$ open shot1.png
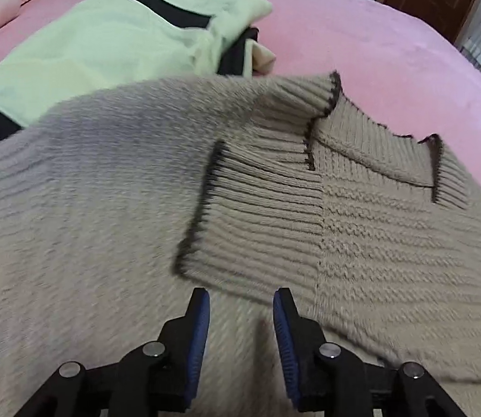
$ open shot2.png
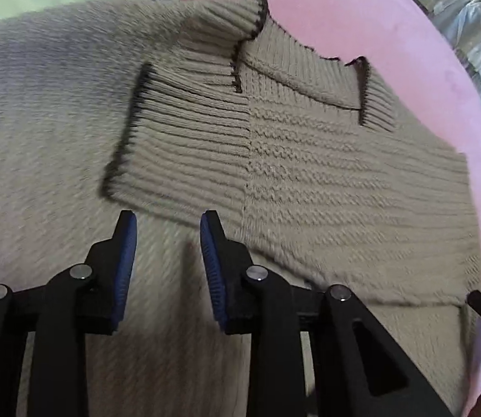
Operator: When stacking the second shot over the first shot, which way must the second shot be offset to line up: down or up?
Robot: down
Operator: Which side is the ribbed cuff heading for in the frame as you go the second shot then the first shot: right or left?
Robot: right
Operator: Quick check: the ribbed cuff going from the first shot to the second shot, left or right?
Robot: left
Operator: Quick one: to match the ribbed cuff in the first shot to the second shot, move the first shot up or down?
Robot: up
